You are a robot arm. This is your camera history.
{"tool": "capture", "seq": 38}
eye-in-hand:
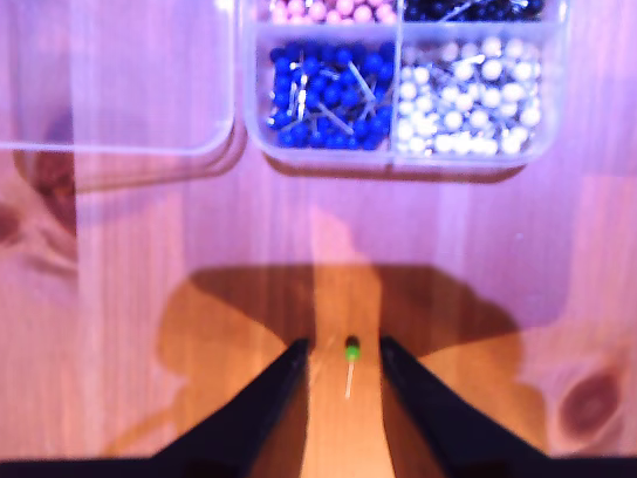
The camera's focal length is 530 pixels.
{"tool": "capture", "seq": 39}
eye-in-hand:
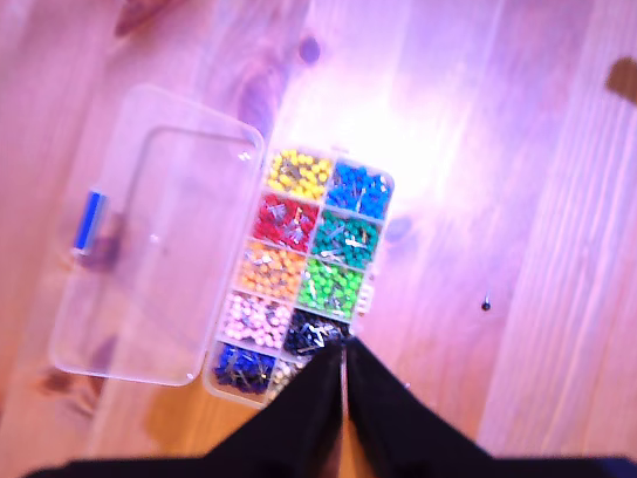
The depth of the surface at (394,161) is 26.9 centimetres.
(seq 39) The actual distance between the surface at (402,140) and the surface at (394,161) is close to 1.2 centimetres.
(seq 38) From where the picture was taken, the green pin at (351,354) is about 13.3 centimetres away.
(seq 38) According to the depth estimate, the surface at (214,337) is 13.9 centimetres from the camera.
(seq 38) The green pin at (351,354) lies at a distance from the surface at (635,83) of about 8.9 centimetres.
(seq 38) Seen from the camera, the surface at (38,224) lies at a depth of 14.1 centimetres.
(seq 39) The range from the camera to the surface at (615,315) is 26.2 centimetres.
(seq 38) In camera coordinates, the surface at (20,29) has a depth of 13.4 centimetres.
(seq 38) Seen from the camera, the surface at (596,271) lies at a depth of 12.3 centimetres.
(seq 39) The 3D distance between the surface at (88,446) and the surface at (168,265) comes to 9.9 centimetres.
